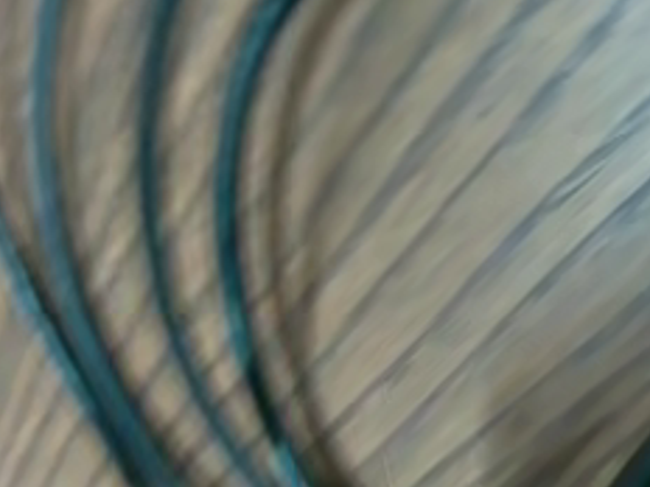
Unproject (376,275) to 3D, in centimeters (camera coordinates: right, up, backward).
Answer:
(0.8, -0.5, -14.0)

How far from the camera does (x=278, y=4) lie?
0.469ft

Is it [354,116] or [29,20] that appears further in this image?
[29,20]

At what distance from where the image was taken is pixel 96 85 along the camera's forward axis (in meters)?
0.177

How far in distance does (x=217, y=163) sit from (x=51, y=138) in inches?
1.88

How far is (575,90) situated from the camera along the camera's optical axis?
0.367ft

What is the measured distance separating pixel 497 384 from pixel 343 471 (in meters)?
0.037

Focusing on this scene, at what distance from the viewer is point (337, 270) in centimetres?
14.5

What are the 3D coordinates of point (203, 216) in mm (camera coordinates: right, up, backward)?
(-20, 4, -164)

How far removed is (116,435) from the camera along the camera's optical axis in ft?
0.641

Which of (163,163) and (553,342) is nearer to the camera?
(553,342)

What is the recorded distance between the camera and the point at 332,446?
0.502 ft

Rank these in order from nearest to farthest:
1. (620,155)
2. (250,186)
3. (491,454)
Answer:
(620,155) < (491,454) < (250,186)

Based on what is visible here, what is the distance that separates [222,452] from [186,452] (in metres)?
0.011

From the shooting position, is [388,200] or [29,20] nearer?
[388,200]

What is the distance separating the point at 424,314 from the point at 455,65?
3.7 cm

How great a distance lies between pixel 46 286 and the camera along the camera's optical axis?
0.202 metres

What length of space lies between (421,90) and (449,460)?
5.5 cm

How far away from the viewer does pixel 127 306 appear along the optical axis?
0.184 metres

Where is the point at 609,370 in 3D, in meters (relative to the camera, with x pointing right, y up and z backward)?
(0.037, -0.017, -0.115)

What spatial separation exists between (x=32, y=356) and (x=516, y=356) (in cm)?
12.6

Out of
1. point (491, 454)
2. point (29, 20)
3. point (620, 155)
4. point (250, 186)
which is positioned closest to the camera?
point (620, 155)

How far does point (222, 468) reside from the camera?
0.174 metres
